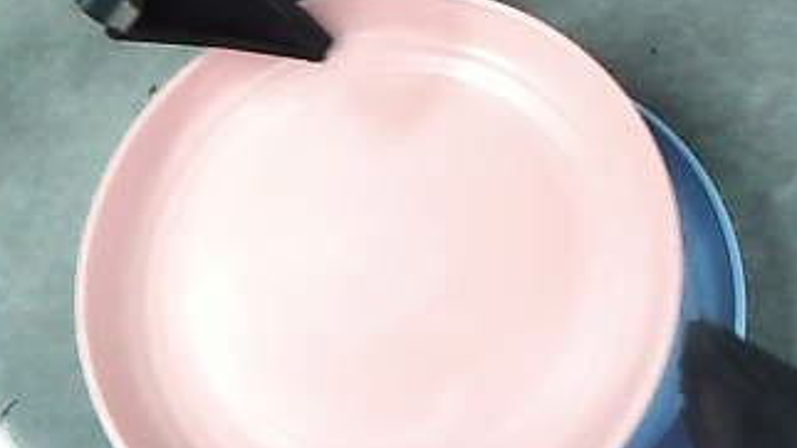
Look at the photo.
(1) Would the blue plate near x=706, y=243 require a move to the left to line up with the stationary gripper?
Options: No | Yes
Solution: Yes
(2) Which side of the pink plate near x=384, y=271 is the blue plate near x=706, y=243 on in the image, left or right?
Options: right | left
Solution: right
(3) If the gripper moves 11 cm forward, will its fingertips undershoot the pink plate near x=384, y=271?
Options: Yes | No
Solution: Yes
